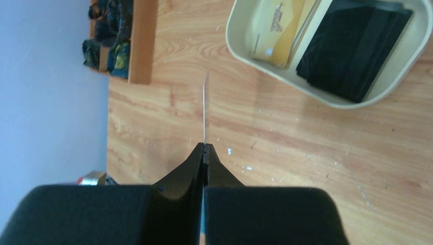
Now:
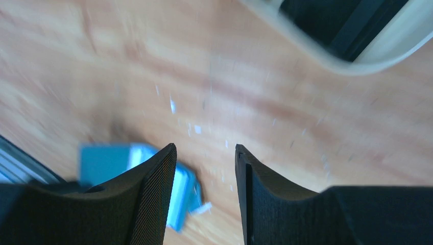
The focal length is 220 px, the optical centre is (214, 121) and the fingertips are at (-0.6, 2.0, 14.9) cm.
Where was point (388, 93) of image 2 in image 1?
[402, 122]
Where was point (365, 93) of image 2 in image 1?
[381, 124]
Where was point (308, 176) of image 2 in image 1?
[349, 206]
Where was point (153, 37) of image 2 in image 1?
[214, 103]
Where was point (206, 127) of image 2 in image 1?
[255, 166]
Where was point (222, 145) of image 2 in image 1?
[269, 179]
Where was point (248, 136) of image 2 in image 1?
[289, 170]
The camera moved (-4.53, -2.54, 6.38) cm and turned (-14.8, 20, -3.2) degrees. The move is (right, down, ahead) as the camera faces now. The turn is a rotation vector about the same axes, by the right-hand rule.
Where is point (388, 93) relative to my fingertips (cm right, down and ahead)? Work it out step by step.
Same point in image 1: (402, 122)
Lens distortion: small
Without the rotation = (402, 122) rotated by (14.8, -20, 3.2) degrees = (300, 76)
Parallax in x = 300 - 388 = -88 px
Pixels from centre = 300 - 214 = 86 px
Depth = (focal length × move right - pixels from centre × move ahead) / parallax = (220 × (-4.53) - 86 × 6.38) / (-88) = (-996.6 - 548.68) / (-88) = -1545.28 / (-88) = 17.6 cm
Right of the camera ≈ 14.1 cm
Down from the camera ≈ -2.3 cm
From the fingertips = (right, down, depth) - fingertips = (14.1, -2.3, 17.6) - (-0.6, 2.0, 14.9) = (14.7, -4.3, 2.7) cm
Would closing now pinch that exact spot? no
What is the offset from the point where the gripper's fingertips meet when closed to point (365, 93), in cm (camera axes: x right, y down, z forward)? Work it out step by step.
Same point in image 1: (381, 124)
Lens distortion: small
Without the rotation = (381, 124) rotated by (14.8, -20, 3.2) degrees = (285, 76)
Parallax in x = 285 - 365 = -80 px
Pixels from centre = 285 - 214 = 71 px
Depth = (focal length × move right - pixels from centre × move ahead) / parallax = (220 × (-4.53) - 71 × 6.38) / (-80) = (-996.6 - 452.98) / (-80) = -1449.58 / (-80) = 18.1 cm
Right of the camera ≈ 12.6 cm
Down from the camera ≈ -2.3 cm
From the fingertips = (right, down, depth) - fingertips = (12.6, -2.3, 18.1) - (-0.6, 2.0, 14.9) = (13.2, -4.3, 3.2) cm
Would closing now pinch that exact spot? no
